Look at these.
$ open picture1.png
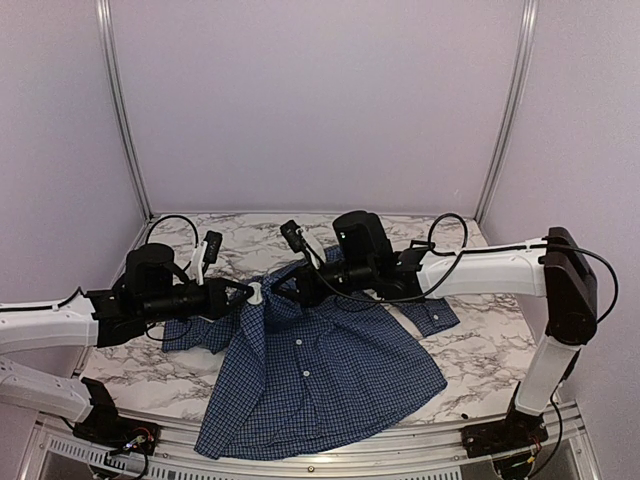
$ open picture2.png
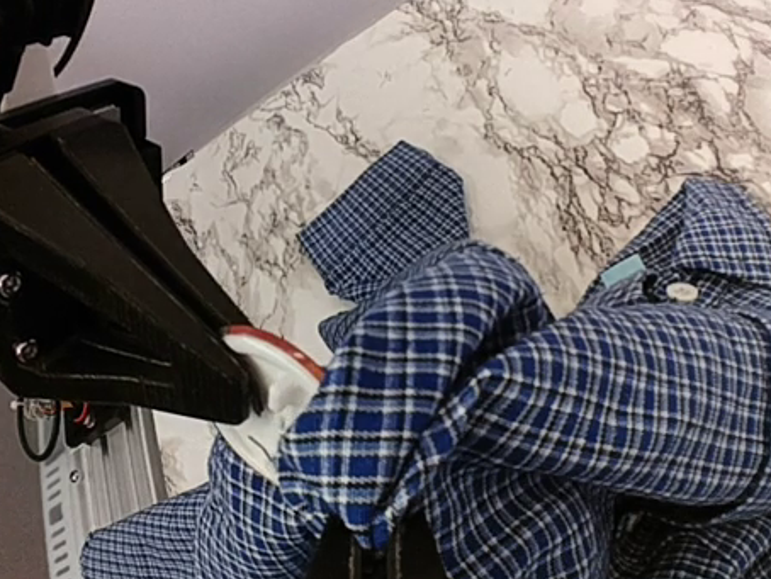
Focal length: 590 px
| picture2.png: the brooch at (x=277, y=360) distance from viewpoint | 0.107 meters |
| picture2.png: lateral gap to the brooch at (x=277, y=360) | Left 0.015 meters |
